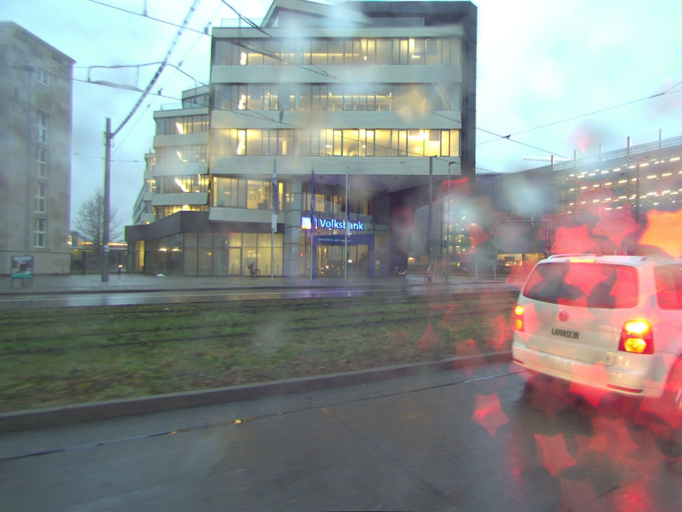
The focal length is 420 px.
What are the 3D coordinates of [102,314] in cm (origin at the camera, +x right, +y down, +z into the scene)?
(-576, 136, 1054)

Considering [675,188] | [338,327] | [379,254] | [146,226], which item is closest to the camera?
[338,327]

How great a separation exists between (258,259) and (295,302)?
82.6ft

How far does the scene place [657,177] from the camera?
71.1 m

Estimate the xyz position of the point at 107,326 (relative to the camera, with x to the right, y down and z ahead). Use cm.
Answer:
(-461, 133, 862)

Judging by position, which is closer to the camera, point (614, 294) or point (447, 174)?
point (614, 294)

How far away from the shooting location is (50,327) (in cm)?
836

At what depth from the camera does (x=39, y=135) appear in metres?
30.5

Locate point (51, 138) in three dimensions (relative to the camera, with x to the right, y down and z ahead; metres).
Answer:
(-20.46, -7.98, 31.23)

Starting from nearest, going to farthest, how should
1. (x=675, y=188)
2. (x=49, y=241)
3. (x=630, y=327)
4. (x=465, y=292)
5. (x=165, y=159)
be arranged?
(x=630, y=327) < (x=465, y=292) < (x=49, y=241) < (x=165, y=159) < (x=675, y=188)

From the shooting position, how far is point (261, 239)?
38607mm

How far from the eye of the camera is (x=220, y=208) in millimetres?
36023

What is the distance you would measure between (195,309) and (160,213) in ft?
164

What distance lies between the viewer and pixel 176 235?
39.9 metres

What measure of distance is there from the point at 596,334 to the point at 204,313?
346 inches

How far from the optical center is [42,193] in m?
30.8

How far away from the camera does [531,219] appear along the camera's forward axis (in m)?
39.7

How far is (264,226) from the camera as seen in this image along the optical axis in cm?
3797

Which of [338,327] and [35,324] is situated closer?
[338,327]

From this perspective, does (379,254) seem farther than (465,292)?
Yes

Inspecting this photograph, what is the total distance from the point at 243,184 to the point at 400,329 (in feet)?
102

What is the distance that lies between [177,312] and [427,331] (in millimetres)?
6571

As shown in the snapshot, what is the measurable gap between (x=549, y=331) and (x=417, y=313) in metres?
6.22
